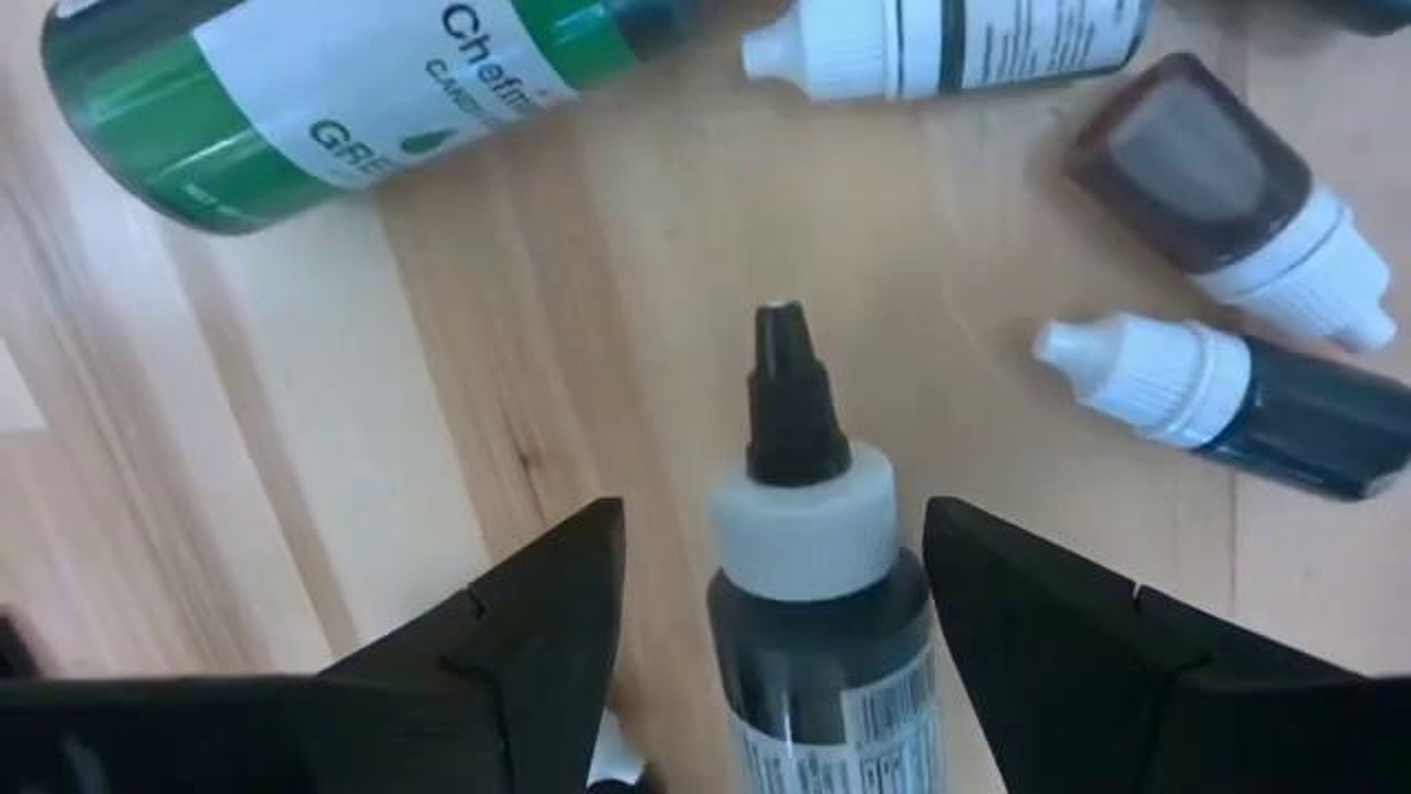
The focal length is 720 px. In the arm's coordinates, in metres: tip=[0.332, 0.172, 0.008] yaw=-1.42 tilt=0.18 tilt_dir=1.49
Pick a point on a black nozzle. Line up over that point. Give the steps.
Black nozzle: pixel (794, 420)
Where the gripper would land: (776, 522)
Error right in the picture ≈ 0.003 m
Error up in the picture ≈ 0.019 m
Picture right, in the arm's axes = (cos(yaw), sin(yaw)) = (cos(-1.42), sin(-1.42)) = (0.150, -0.989)
Picture up, in the arm's axes = (-sin(yaw), cos(yaw)) = (0.989, 0.150)
Move = error right × picture right + error up × picture up = 0.003 × (0.150, -0.989) + 0.019 × (0.989, 0.150) = (0.019, 0.000) m
Goal = tip + move = (0.332, 0.172) + (0.019, 0.000) = (0.351, 0.172) m
Distance to move = √(0.019² + 0.000²) = 0.019 m
Lined up before the move (within 0.02 m)? 0.019 < 0.02, so yes
